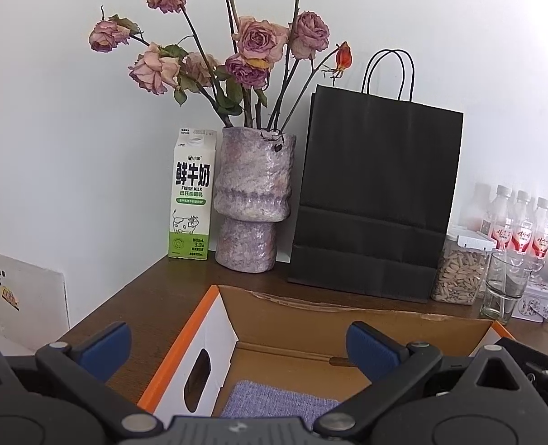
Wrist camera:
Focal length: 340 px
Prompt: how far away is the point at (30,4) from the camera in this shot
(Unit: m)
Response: 0.61 m.

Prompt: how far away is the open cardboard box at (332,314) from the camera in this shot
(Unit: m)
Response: 0.34 m.

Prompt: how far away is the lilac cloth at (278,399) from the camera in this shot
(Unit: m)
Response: 0.27 m.

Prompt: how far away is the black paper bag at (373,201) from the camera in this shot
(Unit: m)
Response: 0.53 m.

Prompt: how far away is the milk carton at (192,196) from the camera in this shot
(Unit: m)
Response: 0.58 m.

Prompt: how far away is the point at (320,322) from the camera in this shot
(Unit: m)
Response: 0.34 m.

